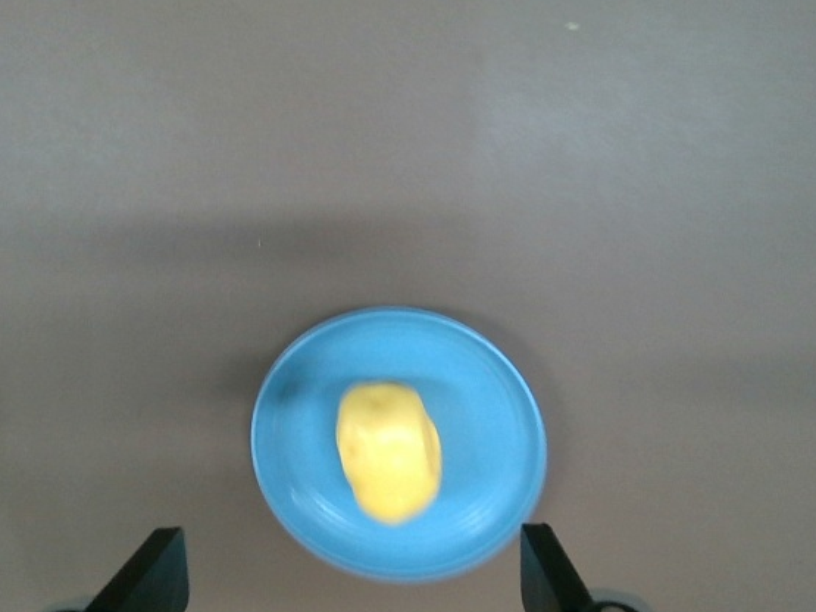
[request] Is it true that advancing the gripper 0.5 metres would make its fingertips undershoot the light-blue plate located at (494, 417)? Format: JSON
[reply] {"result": false}
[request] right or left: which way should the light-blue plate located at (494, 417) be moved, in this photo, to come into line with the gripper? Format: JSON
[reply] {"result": "left"}
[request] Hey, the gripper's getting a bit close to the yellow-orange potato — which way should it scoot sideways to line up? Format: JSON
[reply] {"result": "right"}
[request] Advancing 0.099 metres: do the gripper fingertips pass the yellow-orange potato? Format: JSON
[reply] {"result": false}
